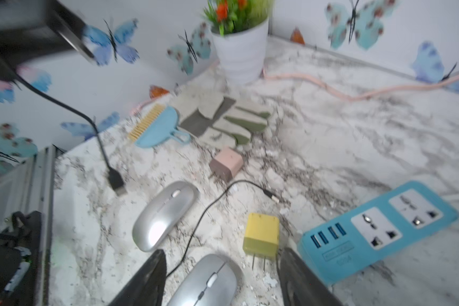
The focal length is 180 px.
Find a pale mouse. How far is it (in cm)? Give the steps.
Location: (169, 205)
Edge pixels: (149, 202), (175, 224)
Size in pixels = √((175 − 149)² + (224 − 202)²) = 34 px
Physical size ≈ 5.2 cm
Depth = focal length × physical size / size in pixels = 180 × 5.2 / 34 = 27.5 cm
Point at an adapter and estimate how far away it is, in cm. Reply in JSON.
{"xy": [356, 240], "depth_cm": 19.0}
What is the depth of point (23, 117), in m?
0.426
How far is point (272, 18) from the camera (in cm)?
58.4
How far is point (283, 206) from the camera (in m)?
0.258
